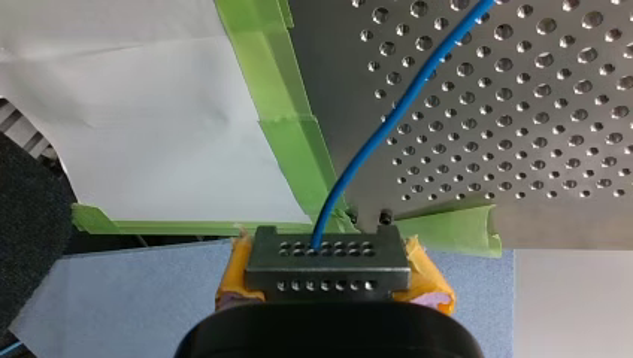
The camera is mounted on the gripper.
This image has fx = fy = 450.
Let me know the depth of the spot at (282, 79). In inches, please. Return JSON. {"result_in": 11}
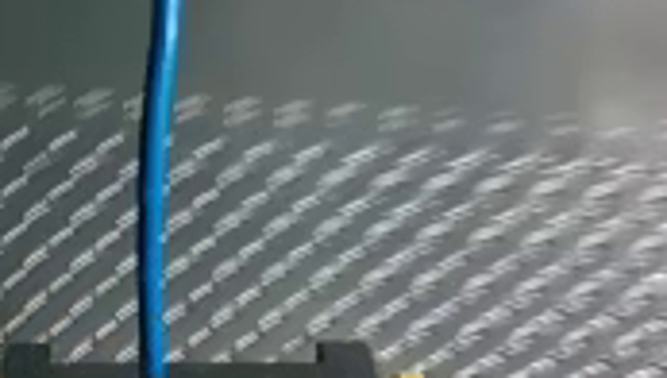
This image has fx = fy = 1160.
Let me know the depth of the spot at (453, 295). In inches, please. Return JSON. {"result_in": 19}
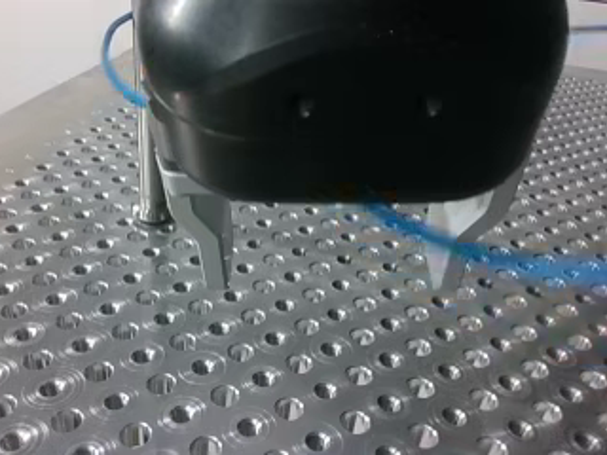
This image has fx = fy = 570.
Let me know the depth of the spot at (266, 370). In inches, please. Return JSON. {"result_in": 7}
